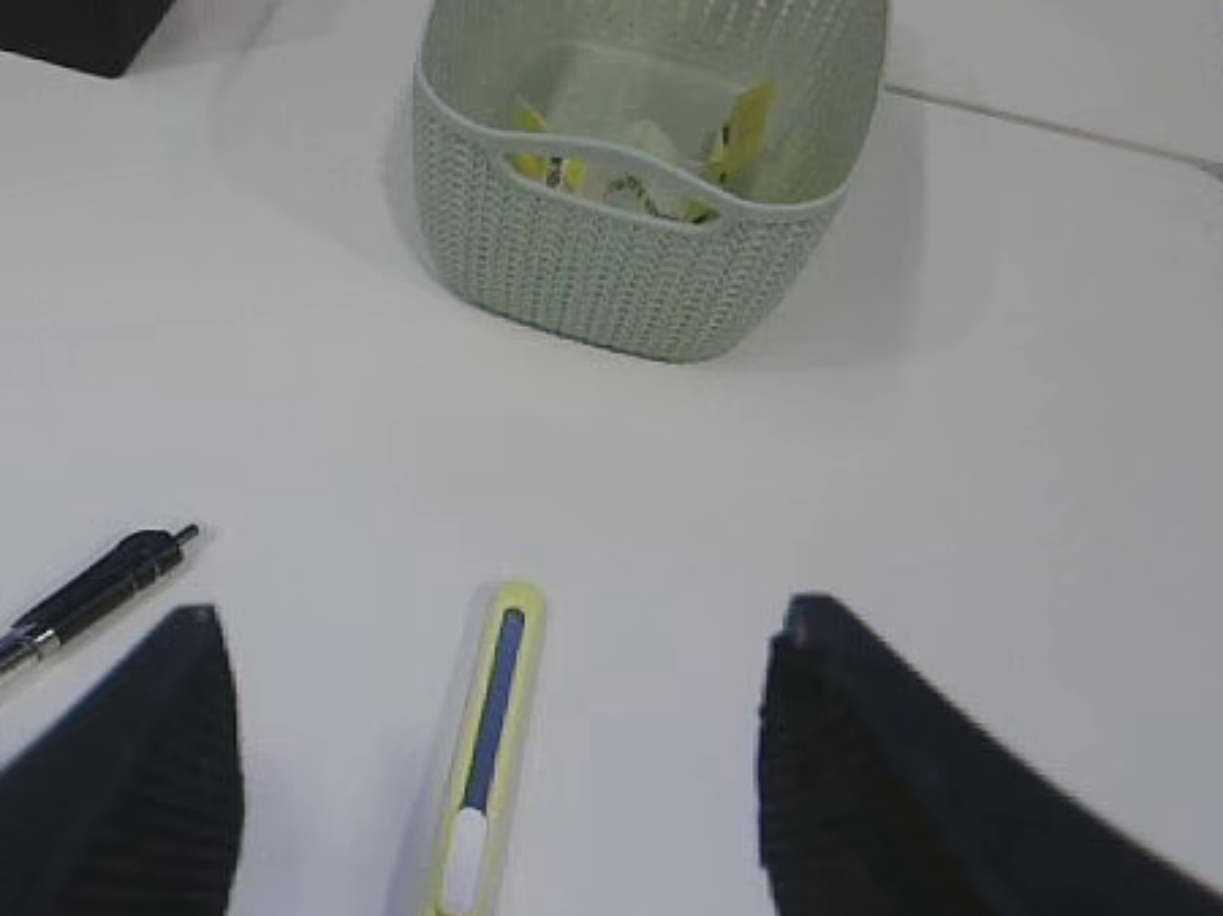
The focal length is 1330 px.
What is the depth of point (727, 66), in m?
0.592
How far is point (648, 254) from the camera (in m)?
0.428
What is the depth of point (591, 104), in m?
0.572
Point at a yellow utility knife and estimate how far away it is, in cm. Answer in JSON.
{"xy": [457, 906], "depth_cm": 33.3}
